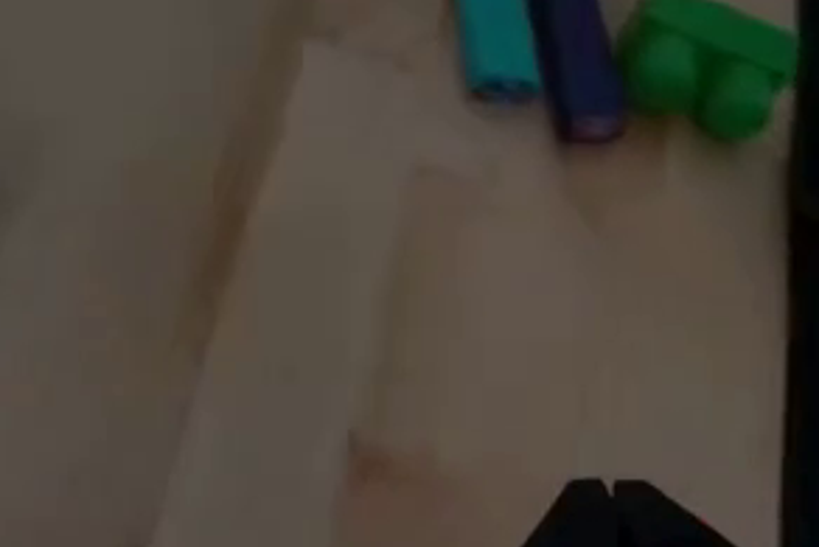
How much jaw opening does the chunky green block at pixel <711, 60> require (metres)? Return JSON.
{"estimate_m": 0.043}
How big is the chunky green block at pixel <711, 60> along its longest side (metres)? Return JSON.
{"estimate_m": 0.062}
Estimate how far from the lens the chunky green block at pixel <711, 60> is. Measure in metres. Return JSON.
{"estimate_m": 0.344}
